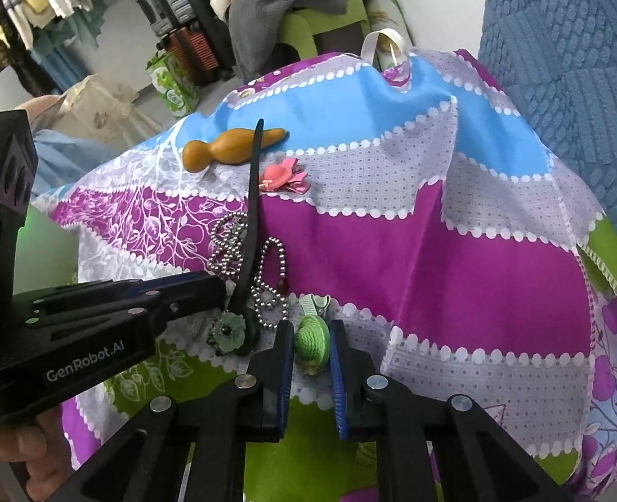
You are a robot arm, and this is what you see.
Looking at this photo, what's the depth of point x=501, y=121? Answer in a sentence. The depth is 6.1 inches.
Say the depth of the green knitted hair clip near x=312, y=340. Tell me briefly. About 4.5 inches.
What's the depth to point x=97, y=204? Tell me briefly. 10.0 inches from the camera.
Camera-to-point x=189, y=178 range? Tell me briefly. Depth: 8.8 inches.
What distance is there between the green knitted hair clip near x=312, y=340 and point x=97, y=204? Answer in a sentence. My estimate is 11.9 inches.
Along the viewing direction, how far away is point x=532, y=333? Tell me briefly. Close to 3.7 inches.
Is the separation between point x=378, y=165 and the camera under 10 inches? yes
